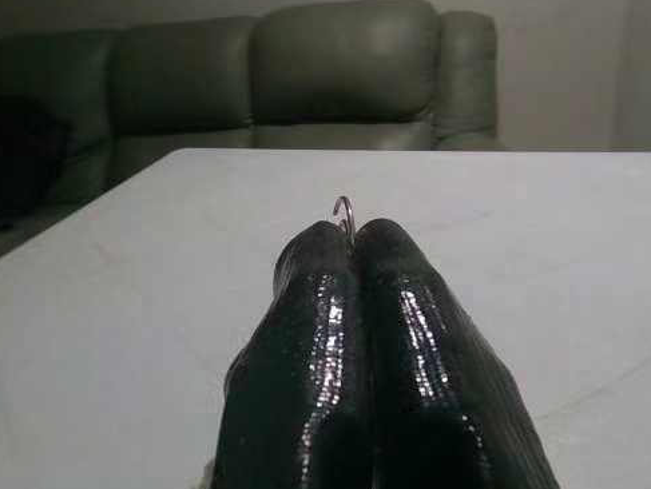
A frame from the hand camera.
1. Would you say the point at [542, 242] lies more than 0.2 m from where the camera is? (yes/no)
Yes
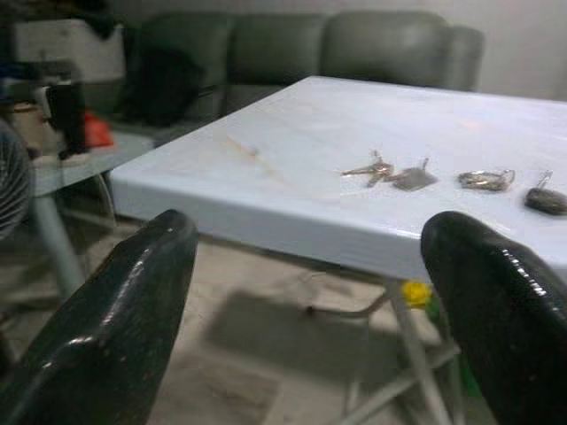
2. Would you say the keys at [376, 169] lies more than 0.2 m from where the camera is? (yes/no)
Yes
